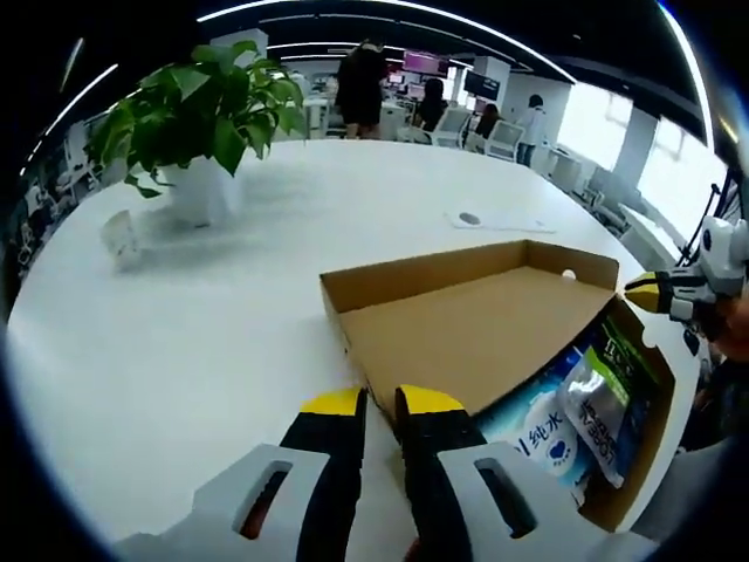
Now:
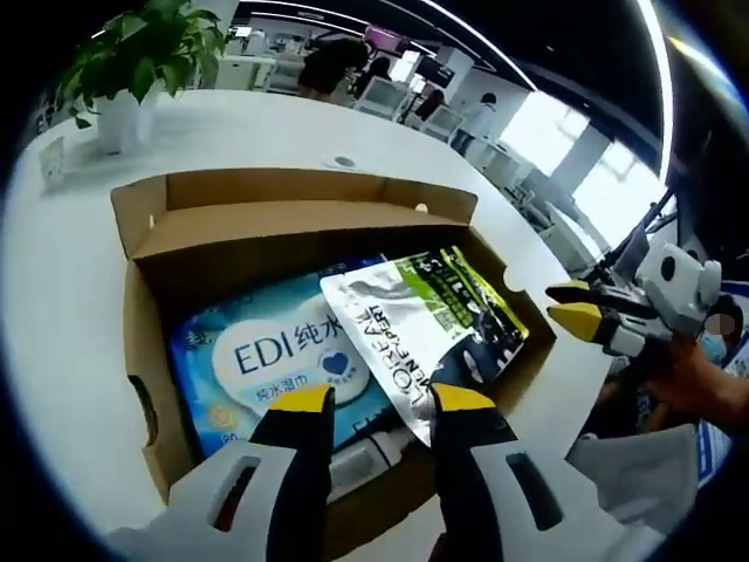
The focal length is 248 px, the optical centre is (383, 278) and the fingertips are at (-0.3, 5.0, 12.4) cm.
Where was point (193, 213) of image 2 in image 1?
[369, 317]
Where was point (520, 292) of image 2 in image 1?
[653, 347]
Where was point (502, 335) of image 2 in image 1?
[644, 389]
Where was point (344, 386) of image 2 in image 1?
[563, 465]
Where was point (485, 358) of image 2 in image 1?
[638, 414]
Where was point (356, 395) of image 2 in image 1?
[570, 468]
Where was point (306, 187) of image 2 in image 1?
[467, 269]
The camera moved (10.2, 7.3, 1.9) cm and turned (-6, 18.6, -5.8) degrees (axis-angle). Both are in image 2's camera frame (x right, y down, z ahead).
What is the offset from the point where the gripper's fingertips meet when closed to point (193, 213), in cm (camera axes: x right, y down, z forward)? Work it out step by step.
Match in image 1: (369, 317)
Lens distortion: too large to triangulate
Depth by eye ≈ 17.7 cm
Right of the camera ≈ -17.9 cm
Down from the camera ≈ -6.1 cm
Offset = (right, down, depth) − fingertips = (-17.9, -6.1, 17.7) − (-0.3, 5.0, 12.4) = (-17.6, -11.1, 5.3) cm
Would closing now pinch that exact spot? no
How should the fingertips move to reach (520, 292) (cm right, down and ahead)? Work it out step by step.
Match in image 1: (653, 347)
Lens distortion: too large to triangulate
Depth by eye ≈ 21.6 cm
Right of the camera ≈ 13.4 cm
Down from the camera ≈ 1.3 cm
Offset = (right, down, depth) − fingertips = (13.4, 1.3, 21.6) − (-0.3, 5.0, 12.4) = (13.7, -3.7, 9.2) cm
Would closing now pinch that exact spot? no
